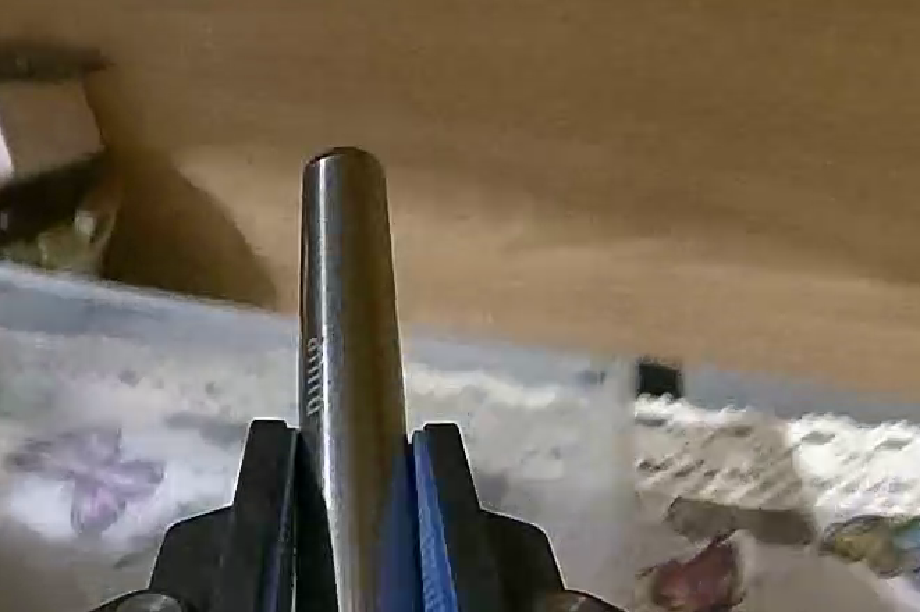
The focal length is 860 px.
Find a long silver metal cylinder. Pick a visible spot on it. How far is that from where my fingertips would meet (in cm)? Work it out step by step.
Where the fingertips would meet: at (353, 480), depth ≈ 12.9 cm
Long silver metal cylinder: at (348, 296), depth ≈ 13.3 cm
Ahead = object depth − fingertip depth = 13.3 − 12.9 = 0.4 cm
Right of the fingertips ≈ -0.1 cm
Down from the fingertips ≈ -2.8 cm
Straight-line distance = √(ahead² + right² + down²) = √(0.4² + (-0.1)² + (-2.8)²) = 2.8 cm
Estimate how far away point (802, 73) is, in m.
0.276
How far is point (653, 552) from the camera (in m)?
0.250
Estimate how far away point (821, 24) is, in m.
0.264
